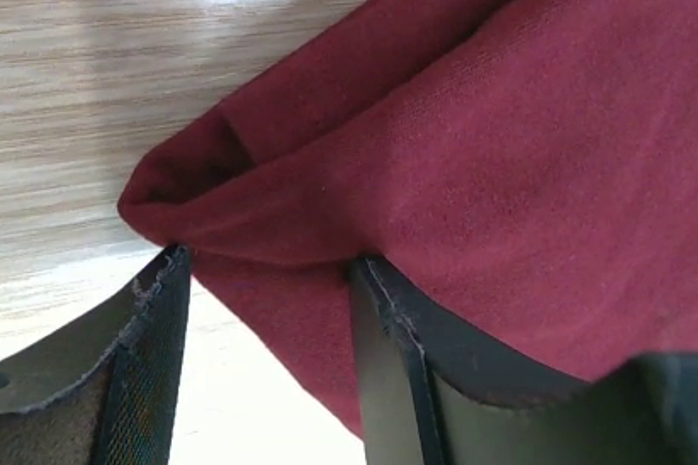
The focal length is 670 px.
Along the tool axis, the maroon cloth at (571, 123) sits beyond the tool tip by 2.1 cm.
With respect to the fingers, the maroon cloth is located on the right.
